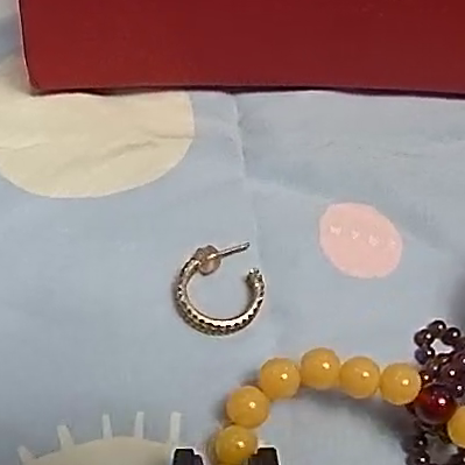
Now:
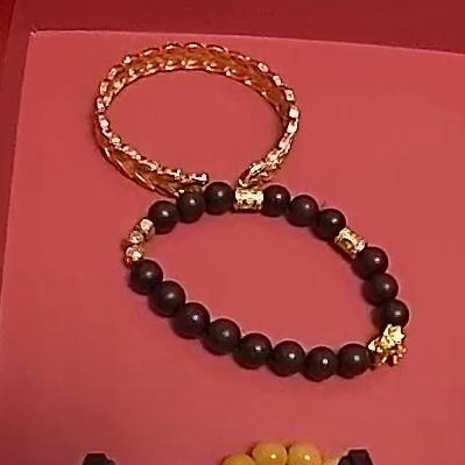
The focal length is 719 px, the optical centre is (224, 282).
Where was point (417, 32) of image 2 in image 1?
out of view
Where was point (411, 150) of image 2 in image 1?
out of view
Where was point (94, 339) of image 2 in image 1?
out of view
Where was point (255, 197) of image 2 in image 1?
out of view
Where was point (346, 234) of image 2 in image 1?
out of view
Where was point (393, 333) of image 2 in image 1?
out of view
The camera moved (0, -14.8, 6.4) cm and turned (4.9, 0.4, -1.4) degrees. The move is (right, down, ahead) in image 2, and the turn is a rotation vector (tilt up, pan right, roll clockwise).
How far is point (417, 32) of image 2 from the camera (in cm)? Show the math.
Match in image 1: out of view, so can't triangulate
Depth by eye ≈ 23.5 cm
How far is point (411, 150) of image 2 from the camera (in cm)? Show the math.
Match in image 1: out of view, so can't triangulate
Depth by eye ≈ 21.3 cm
